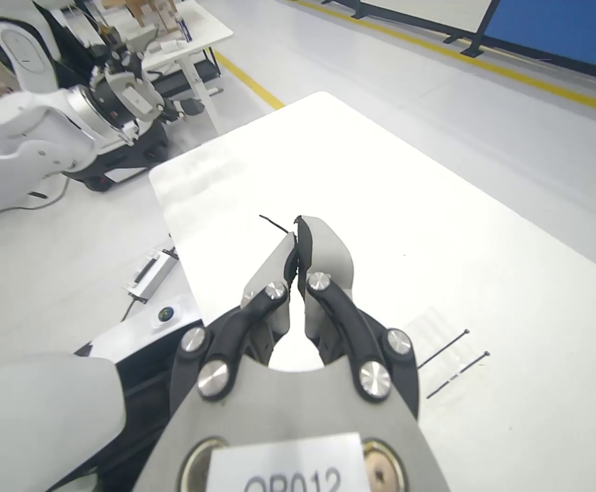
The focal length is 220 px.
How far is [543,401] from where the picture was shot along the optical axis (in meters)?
0.27

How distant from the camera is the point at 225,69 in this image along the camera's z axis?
2310mm

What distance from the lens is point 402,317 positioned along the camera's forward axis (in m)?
0.33

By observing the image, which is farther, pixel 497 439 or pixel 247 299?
pixel 497 439

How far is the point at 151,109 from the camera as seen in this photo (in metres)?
0.35

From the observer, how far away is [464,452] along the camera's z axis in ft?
0.83

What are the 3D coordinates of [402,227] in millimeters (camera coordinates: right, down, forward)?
(197, -16, 410)

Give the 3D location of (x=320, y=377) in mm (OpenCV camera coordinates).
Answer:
(5, 39, 57)

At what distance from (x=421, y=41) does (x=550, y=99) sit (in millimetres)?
1208

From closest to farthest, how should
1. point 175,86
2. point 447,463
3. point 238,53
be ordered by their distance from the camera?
1. point 447,463
2. point 175,86
3. point 238,53

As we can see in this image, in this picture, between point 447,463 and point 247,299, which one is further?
point 447,463

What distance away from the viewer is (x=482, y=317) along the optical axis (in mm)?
320

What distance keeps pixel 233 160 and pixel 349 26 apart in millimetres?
2883

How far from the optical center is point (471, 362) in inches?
11.60

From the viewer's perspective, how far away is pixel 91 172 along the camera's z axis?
137.3 cm

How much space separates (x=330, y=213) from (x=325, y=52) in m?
2.55

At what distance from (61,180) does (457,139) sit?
3072 millimetres

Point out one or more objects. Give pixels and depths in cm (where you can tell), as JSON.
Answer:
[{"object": "thin black plastic zip tie", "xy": [275, 224]}, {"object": "white rectangular table", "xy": [396, 195], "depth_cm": 44.7}]
